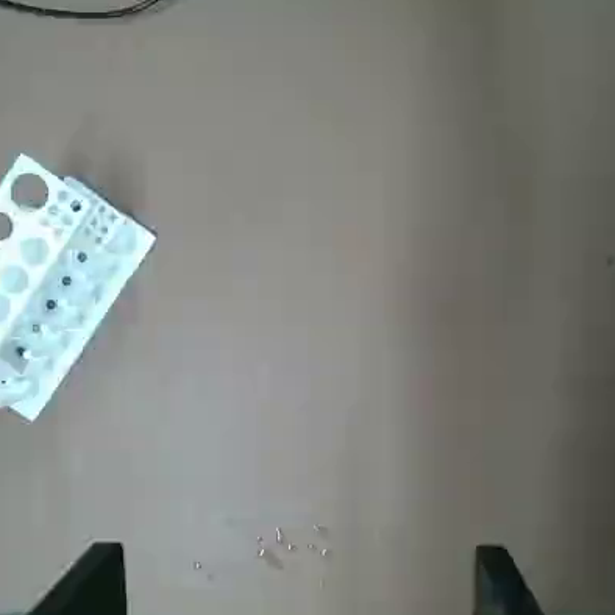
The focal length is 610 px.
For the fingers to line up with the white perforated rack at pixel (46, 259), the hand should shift 22.8 cm left.
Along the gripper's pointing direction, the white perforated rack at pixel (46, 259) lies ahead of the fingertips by 33.4 cm.
